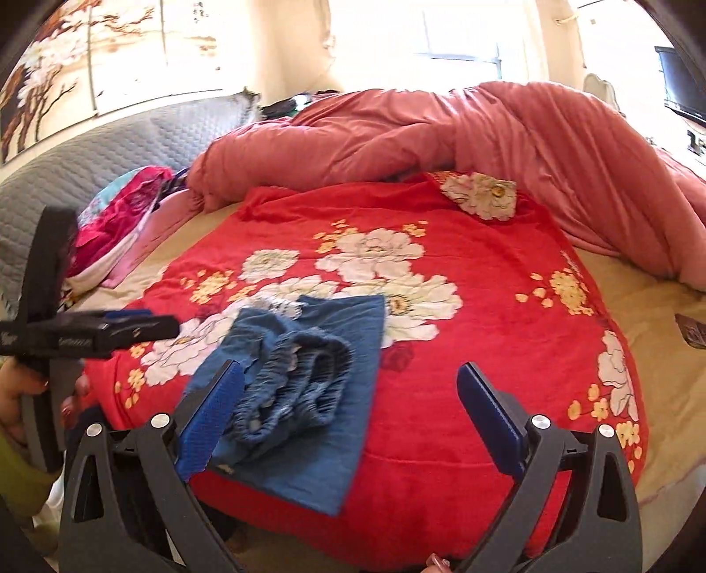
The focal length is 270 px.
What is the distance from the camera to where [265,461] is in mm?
180

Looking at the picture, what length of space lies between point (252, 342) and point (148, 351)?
0.222 m

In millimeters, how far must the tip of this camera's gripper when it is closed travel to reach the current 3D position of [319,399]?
95

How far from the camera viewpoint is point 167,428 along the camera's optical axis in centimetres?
6.0

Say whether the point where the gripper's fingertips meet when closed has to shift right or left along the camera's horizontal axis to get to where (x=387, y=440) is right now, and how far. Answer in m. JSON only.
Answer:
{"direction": "right", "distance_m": 0.029}

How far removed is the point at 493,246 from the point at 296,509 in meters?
0.437

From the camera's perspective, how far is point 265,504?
0.553 feet

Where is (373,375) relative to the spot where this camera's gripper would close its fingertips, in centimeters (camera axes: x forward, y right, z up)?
(10.6, 2.0, -4.0)

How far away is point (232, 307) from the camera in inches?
14.99

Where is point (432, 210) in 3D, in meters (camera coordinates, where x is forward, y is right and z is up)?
(0.537, 0.175, 0.171)

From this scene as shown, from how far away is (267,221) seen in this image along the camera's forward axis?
0.646 m

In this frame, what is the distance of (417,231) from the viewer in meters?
0.477

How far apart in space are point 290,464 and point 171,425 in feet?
0.491

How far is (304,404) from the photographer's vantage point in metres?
0.189

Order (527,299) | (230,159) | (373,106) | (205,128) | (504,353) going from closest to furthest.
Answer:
1. (504,353)
2. (527,299)
3. (373,106)
4. (230,159)
5. (205,128)

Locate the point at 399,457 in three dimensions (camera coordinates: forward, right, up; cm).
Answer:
(17.9, 3.8, -12.9)

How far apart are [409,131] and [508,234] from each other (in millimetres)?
323

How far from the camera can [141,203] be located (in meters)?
0.737

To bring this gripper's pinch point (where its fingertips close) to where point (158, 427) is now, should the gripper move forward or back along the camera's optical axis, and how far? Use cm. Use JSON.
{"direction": "back", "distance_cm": 7.0}

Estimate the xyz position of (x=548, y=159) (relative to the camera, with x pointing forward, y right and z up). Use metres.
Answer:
(0.396, 0.408, 0.271)

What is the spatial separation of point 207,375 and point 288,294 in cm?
17.9

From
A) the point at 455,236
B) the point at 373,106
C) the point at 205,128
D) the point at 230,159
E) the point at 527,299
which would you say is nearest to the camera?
the point at 527,299

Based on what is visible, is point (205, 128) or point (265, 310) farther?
point (205, 128)

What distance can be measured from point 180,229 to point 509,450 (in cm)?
103.8

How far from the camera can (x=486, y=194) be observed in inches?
17.17

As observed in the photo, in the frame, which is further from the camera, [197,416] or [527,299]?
[527,299]

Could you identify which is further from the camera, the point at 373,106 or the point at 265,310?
the point at 373,106
